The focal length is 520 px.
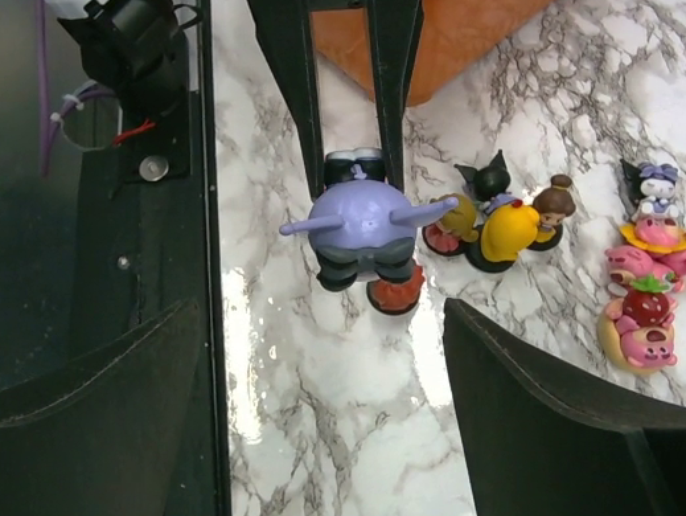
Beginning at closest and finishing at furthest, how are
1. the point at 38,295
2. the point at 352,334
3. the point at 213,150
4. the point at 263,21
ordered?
the point at 263,21 → the point at 352,334 → the point at 38,295 → the point at 213,150

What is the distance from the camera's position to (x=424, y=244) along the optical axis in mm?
473

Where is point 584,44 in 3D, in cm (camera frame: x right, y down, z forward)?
(26.2, -23.2, 55.3)

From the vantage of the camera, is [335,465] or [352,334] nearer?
[335,465]

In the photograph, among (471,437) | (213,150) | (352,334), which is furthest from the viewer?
(213,150)

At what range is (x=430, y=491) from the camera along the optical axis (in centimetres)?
39.3

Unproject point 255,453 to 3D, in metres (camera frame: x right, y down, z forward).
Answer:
(-0.069, 0.153, 0.412)

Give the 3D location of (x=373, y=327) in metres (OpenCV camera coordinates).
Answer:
(0.026, 0.059, 0.445)

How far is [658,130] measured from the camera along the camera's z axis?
0.504 metres

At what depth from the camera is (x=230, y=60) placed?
57.7 centimetres

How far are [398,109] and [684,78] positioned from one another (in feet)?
1.676

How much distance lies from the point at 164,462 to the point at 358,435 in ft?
1.020

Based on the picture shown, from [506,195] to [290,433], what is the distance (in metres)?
0.273

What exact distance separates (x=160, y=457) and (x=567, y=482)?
3.44 inches

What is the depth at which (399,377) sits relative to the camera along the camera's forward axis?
428mm

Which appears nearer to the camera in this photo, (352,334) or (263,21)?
(263,21)

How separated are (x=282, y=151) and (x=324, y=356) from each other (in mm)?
213

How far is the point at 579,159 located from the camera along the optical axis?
1.632ft

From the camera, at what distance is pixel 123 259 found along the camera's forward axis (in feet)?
1.584

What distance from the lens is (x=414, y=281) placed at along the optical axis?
406 millimetres

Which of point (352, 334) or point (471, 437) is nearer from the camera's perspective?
point (471, 437)

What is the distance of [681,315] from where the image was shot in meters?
0.433

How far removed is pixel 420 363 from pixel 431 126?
240mm
